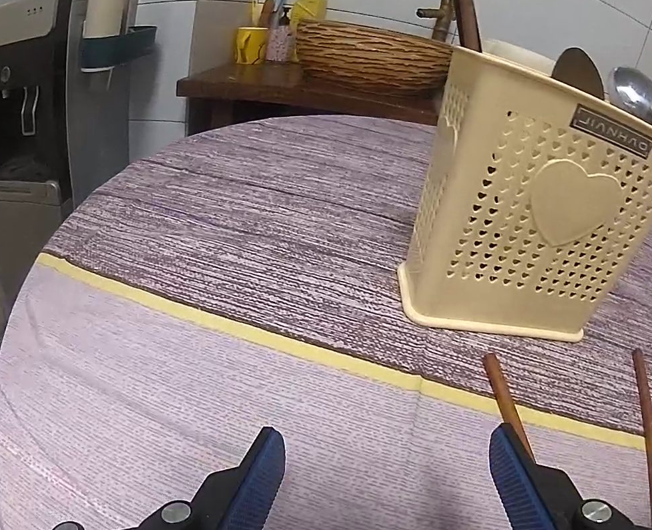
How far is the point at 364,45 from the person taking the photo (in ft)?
2.405

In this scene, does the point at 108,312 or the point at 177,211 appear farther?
the point at 177,211

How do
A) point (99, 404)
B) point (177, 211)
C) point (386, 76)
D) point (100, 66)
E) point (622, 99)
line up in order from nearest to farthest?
point (99, 404)
point (622, 99)
point (177, 211)
point (100, 66)
point (386, 76)

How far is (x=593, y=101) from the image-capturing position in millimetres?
147

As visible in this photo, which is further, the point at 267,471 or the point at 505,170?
the point at 505,170

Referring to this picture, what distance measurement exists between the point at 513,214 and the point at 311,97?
67.5cm

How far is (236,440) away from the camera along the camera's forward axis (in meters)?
0.162

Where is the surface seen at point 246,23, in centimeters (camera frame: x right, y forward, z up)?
(-25.1, 102.7, 70.3)

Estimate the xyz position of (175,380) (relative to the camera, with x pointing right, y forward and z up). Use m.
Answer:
(-0.074, 0.184, -0.053)

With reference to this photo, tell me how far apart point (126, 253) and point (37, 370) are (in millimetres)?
107

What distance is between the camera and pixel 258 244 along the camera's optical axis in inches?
11.14

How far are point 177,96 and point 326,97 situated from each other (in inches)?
14.59

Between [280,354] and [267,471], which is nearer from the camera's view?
[267,471]

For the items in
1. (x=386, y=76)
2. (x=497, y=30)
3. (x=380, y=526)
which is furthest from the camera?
(x=497, y=30)

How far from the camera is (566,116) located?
155mm

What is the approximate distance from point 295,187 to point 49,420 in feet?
0.907

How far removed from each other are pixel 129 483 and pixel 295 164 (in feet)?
1.115

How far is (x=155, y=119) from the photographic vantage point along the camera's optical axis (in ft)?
2.969

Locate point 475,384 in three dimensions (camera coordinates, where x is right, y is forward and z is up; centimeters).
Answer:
(7.9, 20.2, -6.3)

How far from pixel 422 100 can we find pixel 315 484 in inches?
32.99

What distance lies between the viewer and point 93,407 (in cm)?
16.4

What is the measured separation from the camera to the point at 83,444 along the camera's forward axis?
0.147 m

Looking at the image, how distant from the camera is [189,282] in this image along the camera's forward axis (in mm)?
245
